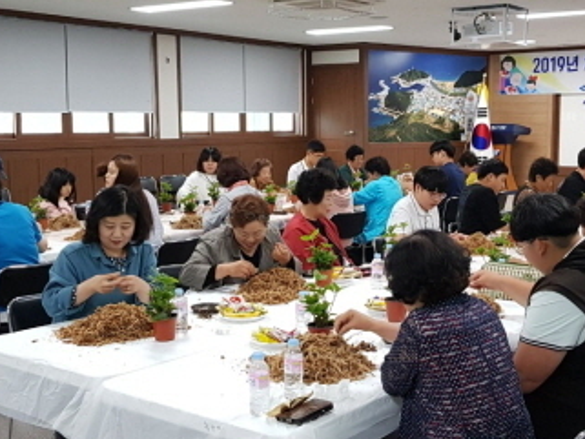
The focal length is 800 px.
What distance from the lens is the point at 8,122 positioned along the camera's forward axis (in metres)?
9.43

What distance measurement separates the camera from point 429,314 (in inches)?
86.1

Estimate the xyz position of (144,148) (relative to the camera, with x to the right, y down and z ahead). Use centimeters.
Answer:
(-194, -94, 1059)

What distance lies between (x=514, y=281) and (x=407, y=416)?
1150 mm

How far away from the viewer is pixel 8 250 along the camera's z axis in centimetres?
432

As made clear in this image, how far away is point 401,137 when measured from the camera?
12874 millimetres

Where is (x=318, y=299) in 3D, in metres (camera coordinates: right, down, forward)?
(0.09, 0.28, 2.83)

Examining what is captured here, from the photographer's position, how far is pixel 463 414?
2.12 meters

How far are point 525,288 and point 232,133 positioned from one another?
9121 mm

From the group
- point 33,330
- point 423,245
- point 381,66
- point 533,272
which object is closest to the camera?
point 423,245

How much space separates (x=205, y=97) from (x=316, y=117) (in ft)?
7.68

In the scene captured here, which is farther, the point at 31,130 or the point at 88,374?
the point at 31,130

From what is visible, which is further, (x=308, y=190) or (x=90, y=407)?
(x=308, y=190)

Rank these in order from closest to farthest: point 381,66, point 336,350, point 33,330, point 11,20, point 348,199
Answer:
1. point 336,350
2. point 33,330
3. point 348,199
4. point 11,20
5. point 381,66

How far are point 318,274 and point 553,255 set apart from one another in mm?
892

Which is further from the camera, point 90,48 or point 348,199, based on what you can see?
point 90,48

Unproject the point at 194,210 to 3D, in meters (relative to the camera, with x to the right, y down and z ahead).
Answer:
(-0.85, -0.08, 6.93)

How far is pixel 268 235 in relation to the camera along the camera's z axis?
3.96 meters

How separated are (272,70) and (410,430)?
1056 centimetres

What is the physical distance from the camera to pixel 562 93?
1305 centimetres

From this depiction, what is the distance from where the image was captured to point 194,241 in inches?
187

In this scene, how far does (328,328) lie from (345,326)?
0.27ft

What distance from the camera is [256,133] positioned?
40.5 ft
